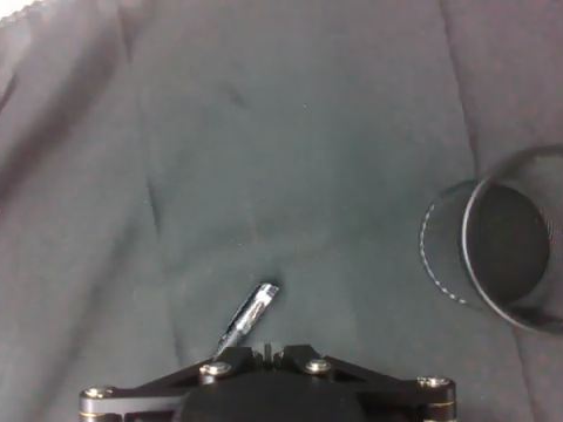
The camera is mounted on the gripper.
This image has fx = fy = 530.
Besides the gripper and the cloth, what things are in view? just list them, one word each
pen, cup
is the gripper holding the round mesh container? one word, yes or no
no
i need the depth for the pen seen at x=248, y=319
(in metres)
0.341
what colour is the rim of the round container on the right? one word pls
black
